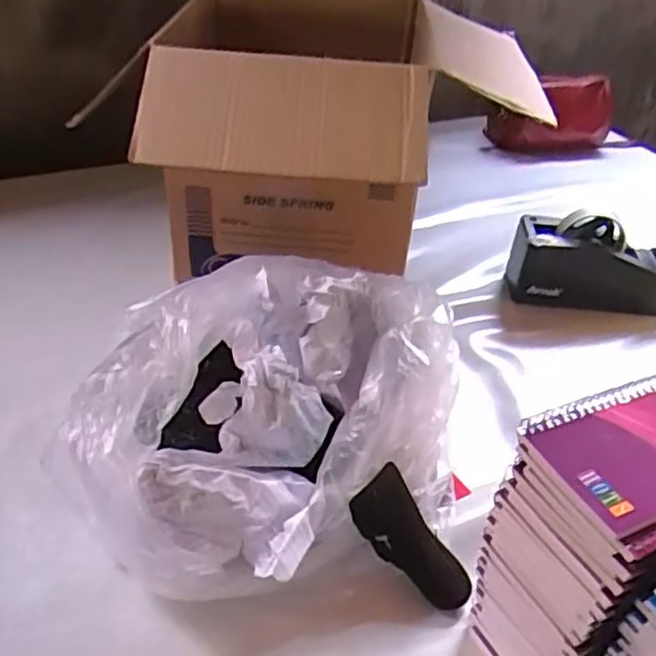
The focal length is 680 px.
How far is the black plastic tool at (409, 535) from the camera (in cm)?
54.7
